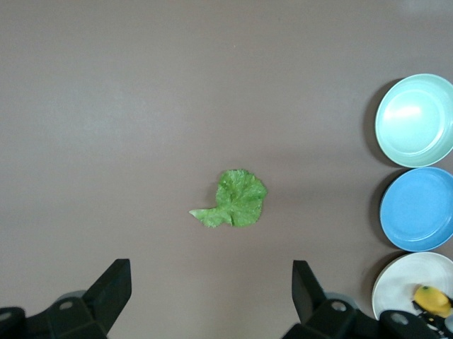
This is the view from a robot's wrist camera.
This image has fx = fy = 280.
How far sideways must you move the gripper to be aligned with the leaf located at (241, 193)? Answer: Close to 3.8 centimetres right.
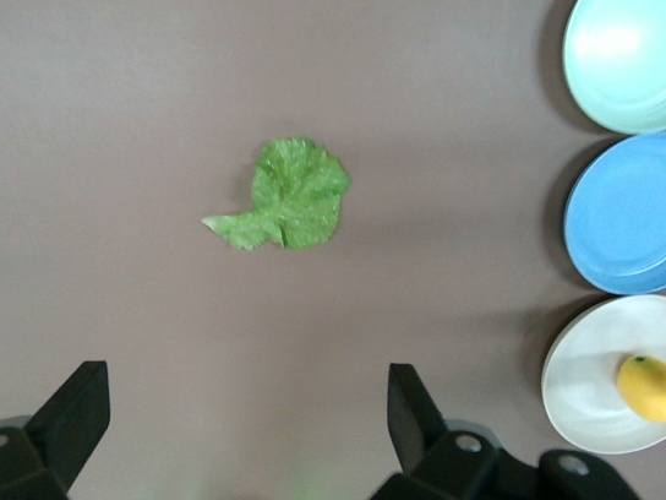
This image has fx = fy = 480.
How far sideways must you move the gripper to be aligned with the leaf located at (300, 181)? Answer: Close to 3.5 centimetres right.
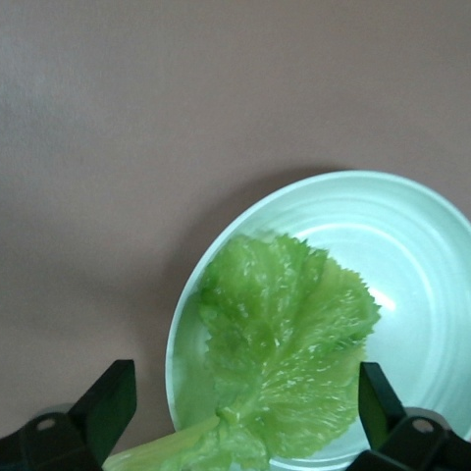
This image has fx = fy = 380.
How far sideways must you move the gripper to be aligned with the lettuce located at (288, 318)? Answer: Close to 1.9 centimetres right.
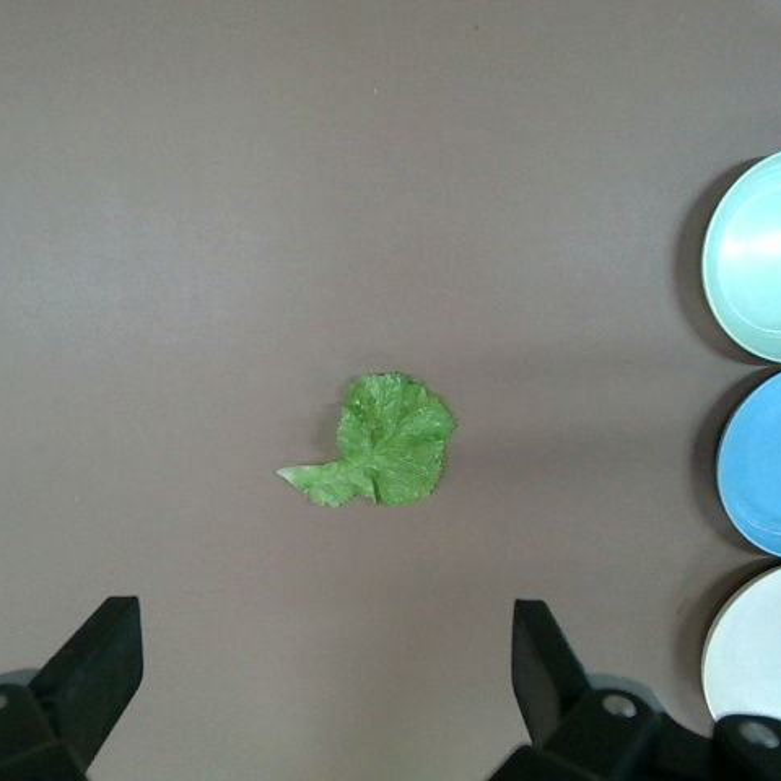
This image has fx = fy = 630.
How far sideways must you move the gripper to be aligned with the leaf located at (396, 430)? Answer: Close to 3.8 centimetres right.
